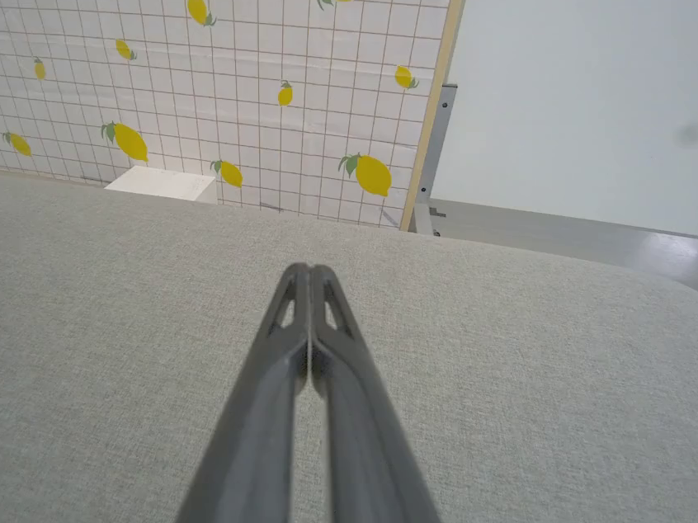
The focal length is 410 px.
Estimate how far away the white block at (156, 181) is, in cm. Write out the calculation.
Physical span ≈ 24.1 cm
Opposite edges: (120, 177), (215, 190)
Apparent span = sqrt((215 - 120)^2 + (190 - 177)^2) = 96 px
Distance from the camera = focal length * physical span / apparent span = 410 * 24.1 / 96 = 102.9 cm
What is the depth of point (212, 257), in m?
0.37
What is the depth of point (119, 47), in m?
0.88
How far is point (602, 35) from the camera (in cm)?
81.5
